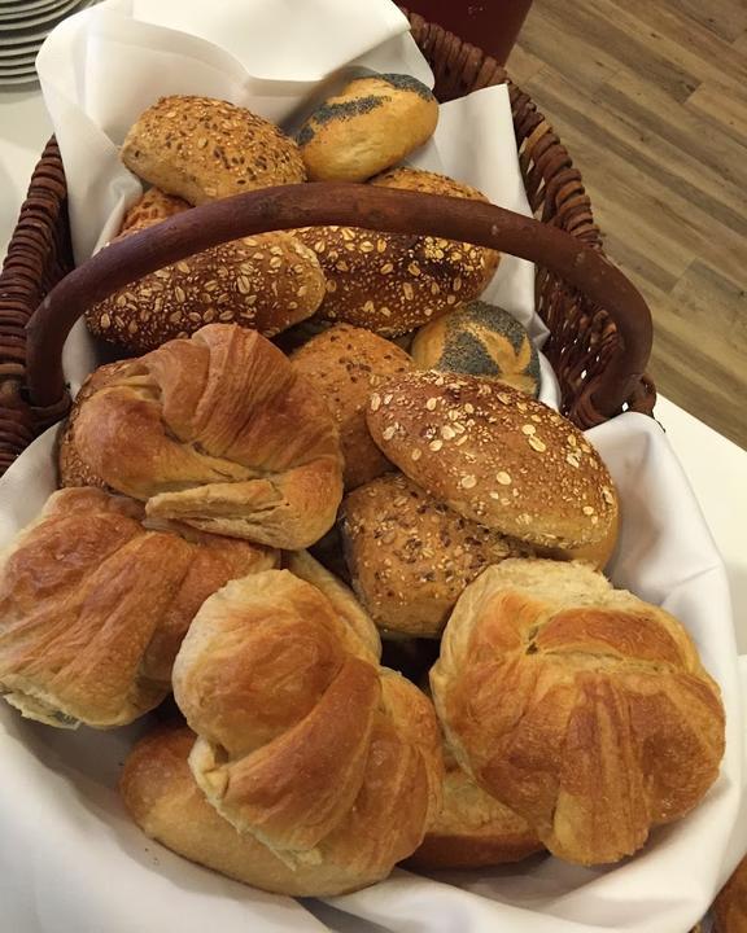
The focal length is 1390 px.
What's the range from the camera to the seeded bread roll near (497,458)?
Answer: The distance between the lens and the seeded bread roll near (497,458) is 599 millimeters.
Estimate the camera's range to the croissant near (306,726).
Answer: Relative to the camera, the croissant near (306,726) sits at a depth of 514 millimeters.
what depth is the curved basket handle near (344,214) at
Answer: From the lens, the curved basket handle near (344,214) is about 554 millimeters away.
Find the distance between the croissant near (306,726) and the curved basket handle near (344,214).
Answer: The croissant near (306,726) and the curved basket handle near (344,214) sit about 201 millimeters from each other.
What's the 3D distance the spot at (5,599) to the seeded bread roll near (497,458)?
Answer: A straight line from the spot at (5,599) to the seeded bread roll near (497,458) would be 212 millimeters long.
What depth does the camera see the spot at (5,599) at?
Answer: As far as I can tell, the spot at (5,599) is 533 millimeters from the camera.
